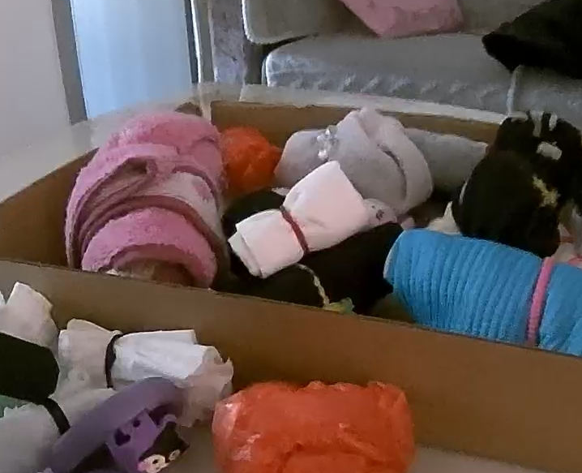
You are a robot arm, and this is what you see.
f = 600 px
Farther one, the orange bag at (315, 449) or the grey sofa at (494, 68)?

The grey sofa

Need to know if pixel (415, 192) is further from the camera than pixel (181, 442).

Yes

Find the real distance, not the image one, between the box at (494, 401) and the blue roll at (494, 295). Give it in cm.

3.3 centimetres

Compute the depth of the box at (494, 401) in camera coordinates. Give it in cm.

15.5 centimetres

I need to know which of pixel (359, 282) and the blue roll at (494, 295) is farther from the camera.

Pixel (359, 282)

